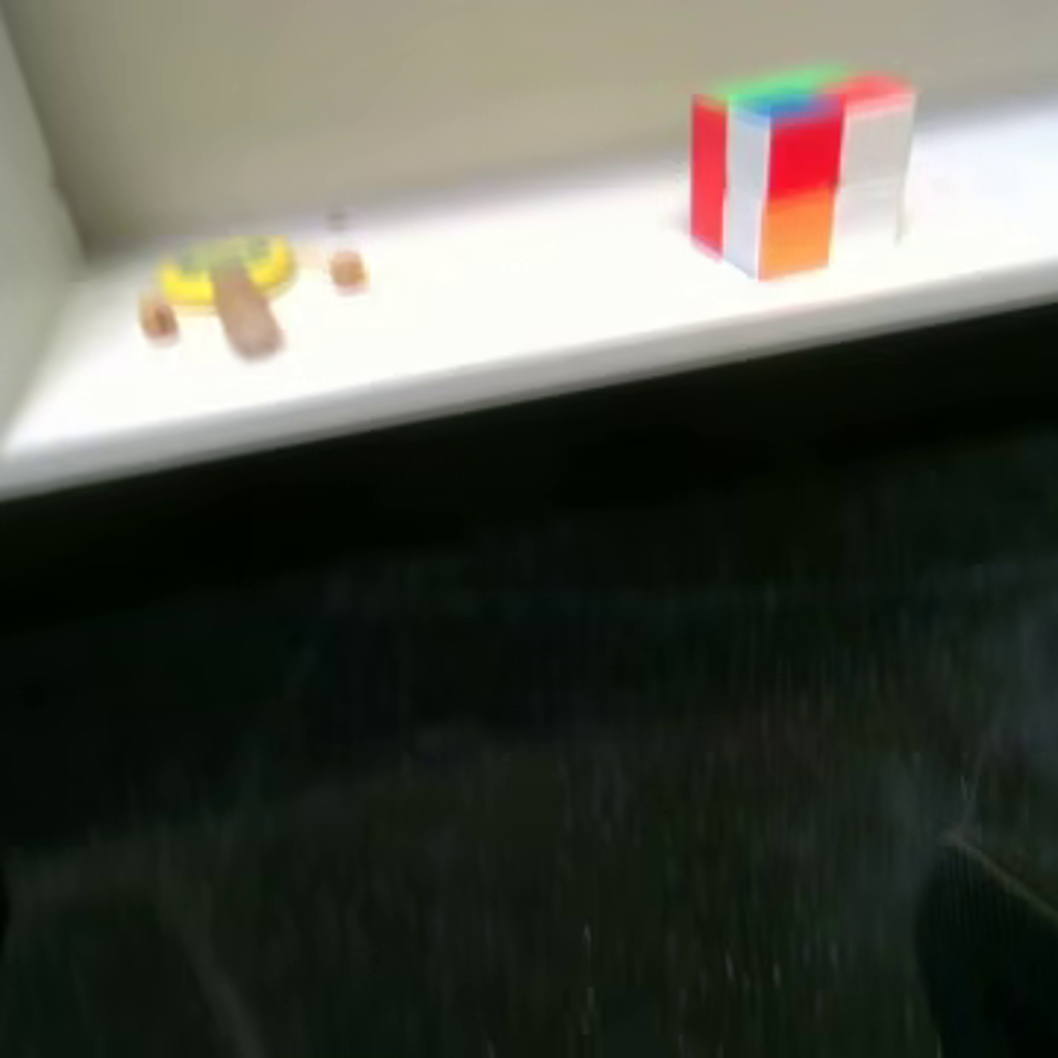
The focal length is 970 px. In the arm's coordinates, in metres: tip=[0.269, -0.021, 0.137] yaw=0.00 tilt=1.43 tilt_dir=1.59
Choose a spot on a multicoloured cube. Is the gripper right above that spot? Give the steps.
Multicoloured cube: at (806, 130)
Going straight down, the gripper lands: below the picture
Error right in the picture: about 0.099 m
Error up in the picture: about 0.239 m
Picture right, in the arm's axes = (cos(yaw), sin(yaw)) = (cos(0.00), sin(0.00)) = (1.000, 0.000)
Picture up, in the arm's axes = (-sin(yaw), cos(yaw)) = (0.000, 1.000)
Move = error right * picture right + error up * picture up = 0.099 * (1.000, 0.000) + 0.239 * (0.000, 1.000) = (0.099, 0.239) m
Target = tip + move = (0.269, -0.021) + (0.099, 0.239) = (0.368, 0.218) m
Distance to move = sqrt(0.099^2 + 0.239^2) = 0.259 m
Lined up (within 0.02 m)? 0.259 >= 0.02, so no
